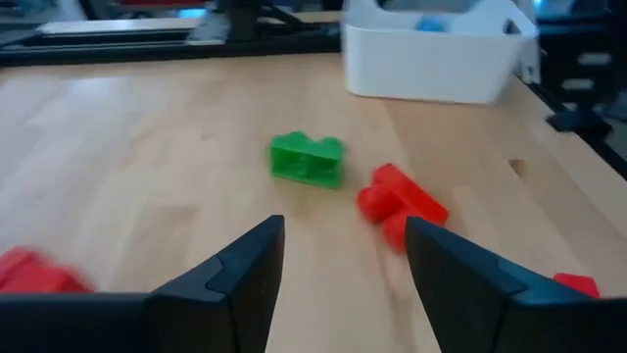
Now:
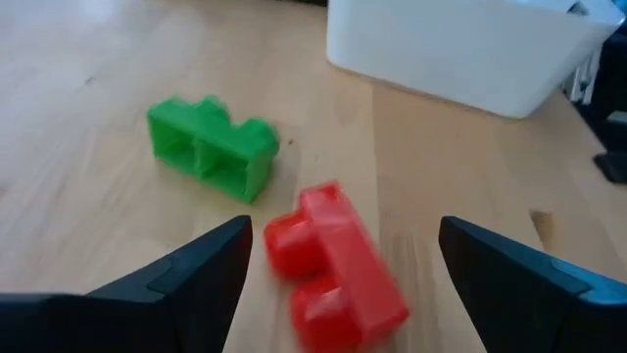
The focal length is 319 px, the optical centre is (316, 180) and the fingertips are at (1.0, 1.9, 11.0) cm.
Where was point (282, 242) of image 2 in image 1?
[371, 200]
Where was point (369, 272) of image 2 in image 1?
[424, 199]
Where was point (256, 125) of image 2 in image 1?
[331, 140]
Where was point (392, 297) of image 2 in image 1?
[438, 208]
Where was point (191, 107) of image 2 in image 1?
[289, 138]
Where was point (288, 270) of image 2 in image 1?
[378, 214]
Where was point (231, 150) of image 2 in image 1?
[326, 157]
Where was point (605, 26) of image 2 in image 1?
[525, 39]
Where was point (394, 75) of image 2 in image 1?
[397, 93]
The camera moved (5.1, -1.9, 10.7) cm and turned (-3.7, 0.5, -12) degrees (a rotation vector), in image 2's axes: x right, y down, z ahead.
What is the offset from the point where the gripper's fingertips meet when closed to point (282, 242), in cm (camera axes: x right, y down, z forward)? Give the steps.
Same point in image 1: (371, 200)
Lens distortion: small
Corrected for the turn = (371, 200) rotated by (3.7, -0.5, 12) degrees = (365, 190)
Shift in x = 365 - 282 = 83 px
Pixels from centre = 365 - 316 = 49 px
Depth = (focal length * move right - pixels from centre * move ahead) / shift = (319 * 5.1 - 49 * 10.7) / 83 = (1626.9 - 524.3) / 83 = 1102.6 / 83 = 13.3 cm
Right of the camera = (x - centre x) * depth / focal length = (282 - 316) * 13.3 / 319 = -1.4 cm
Down from the camera = (y - centre y) * depth / focal length = (242 - 180) * 13.3 / 319 = 2.6 cm
Offset = (right, down, depth) - fingertips = (-1.4, 2.6, 13.3) - (1.0, 1.9, 11.0) = (-2.4, 0.7, 2.3) cm
Between the fingers? no
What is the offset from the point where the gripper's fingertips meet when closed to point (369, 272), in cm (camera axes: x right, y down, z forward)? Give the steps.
Same point in image 1: (424, 199)
Lens distortion: small
Corrected for the turn = (424, 199) rotated by (3.7, -0.5, 12) degrees = (416, 200)
Shift in y = 200 - 272 = -72 px
Pixels from centre = 200 - 180 = 20 px
Depth = (focal length * move down - pixels from centre * move ahead) / shift = (319 * (-1.9) - 20 * 10.7) / (-72) = (-606.1 - 214) / (-72) = -820.1 / (-72) = 11.4 cm
Right of the camera = (x - centre x) * depth / focal length = (369 - 316) * 11.4 / 319 = 1.9 cm
Down from the camera = (y - centre y) * depth / focal length = (272 - 180) * 11.4 / 319 = 3.3 cm
Offset = (right, down, depth) - fingertips = (1.9, 3.3, 11.4) - (1.0, 1.9, 11.0) = (0.9, 1.4, 0.4) cm
Between the fingers? maybe
